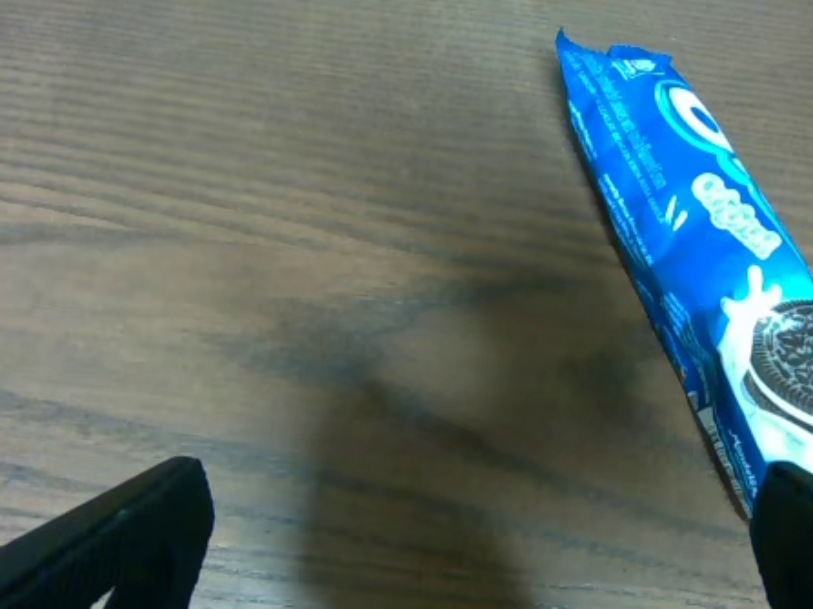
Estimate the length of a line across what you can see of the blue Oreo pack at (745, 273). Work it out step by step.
Actual size ≈ 4.9 cm
Edges: (651, 320), (796, 249)
Size in pixels = √((796 - 651)² + (320 - 249)²) = 161 px
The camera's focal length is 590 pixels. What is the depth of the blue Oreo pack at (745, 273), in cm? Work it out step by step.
Depth = focal length · actual size / size in pixels = 590 · 4.9 / 161 = 18.0 cm
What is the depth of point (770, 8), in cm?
25.9
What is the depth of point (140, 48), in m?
0.238
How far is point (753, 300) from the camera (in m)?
0.165
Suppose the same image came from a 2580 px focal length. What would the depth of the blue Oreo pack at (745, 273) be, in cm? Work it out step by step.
Depth = focal length · actual size / size in pixels = 2580 · 4.9 / 161 = 78.5 cm
